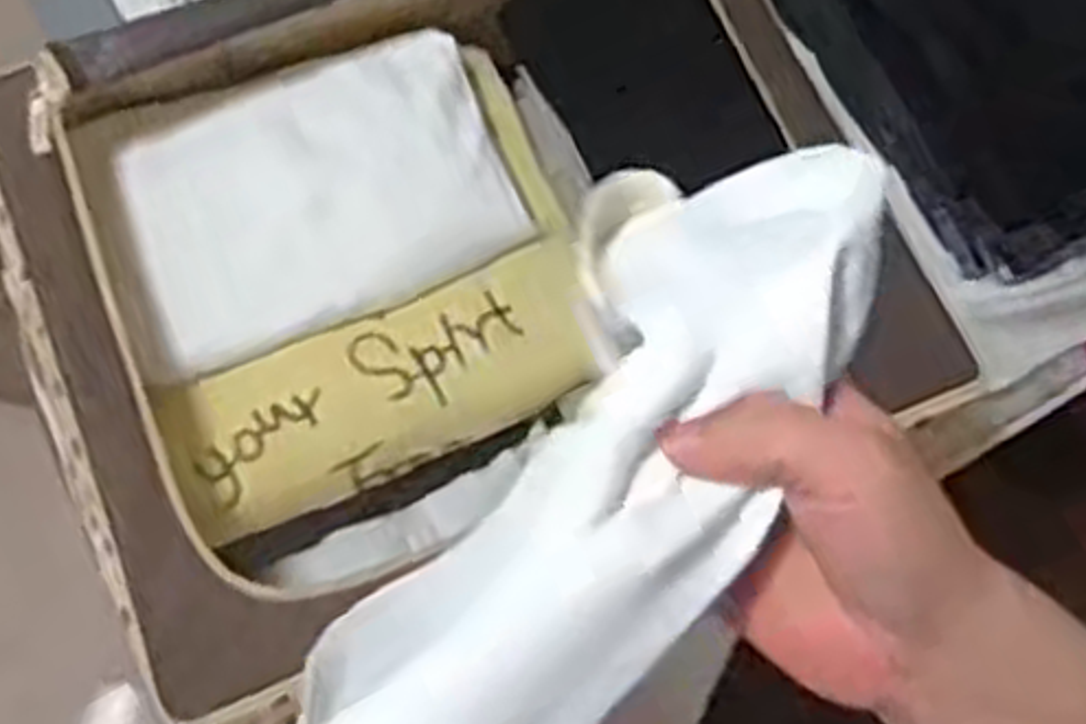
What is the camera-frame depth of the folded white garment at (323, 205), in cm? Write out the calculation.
Edge pixels: (127, 245), (511, 104)
True size across the view ≈ 26.4 cm
Size in pixels = √((511 − 127)² + (245 − 104)²) = 409 px
Focal length ≈ 1460 px
Depth = focal length × true size ÷ size in pixels = 1460 × 26.4 ÷ 409 = 94.2 cm
